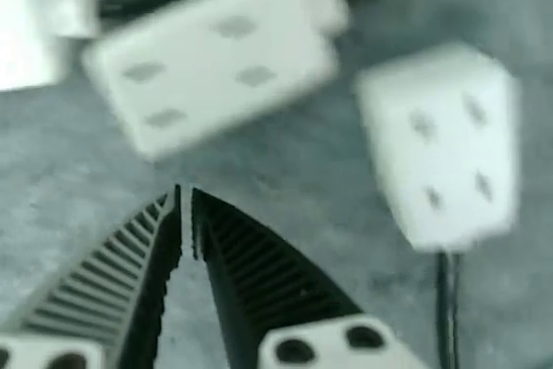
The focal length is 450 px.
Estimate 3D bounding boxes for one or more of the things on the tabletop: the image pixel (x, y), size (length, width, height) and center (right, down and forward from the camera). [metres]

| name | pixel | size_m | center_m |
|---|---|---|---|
| white power strip | [442, 122] | [0.048, 0.032, 0.021] | [0.042, -0.010, 0.124] |

